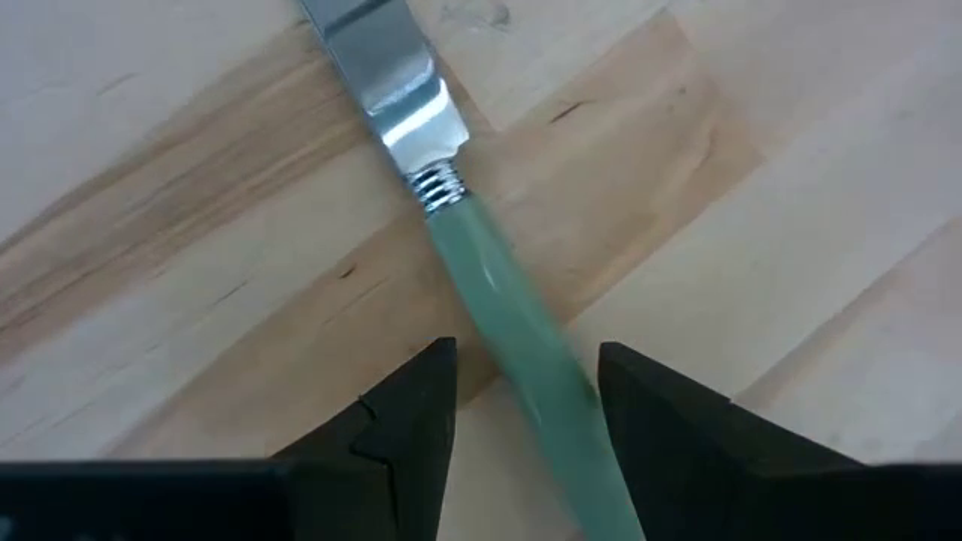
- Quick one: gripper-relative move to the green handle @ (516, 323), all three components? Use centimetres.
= 0.4 to the left; 1.1 up; 0.3 back
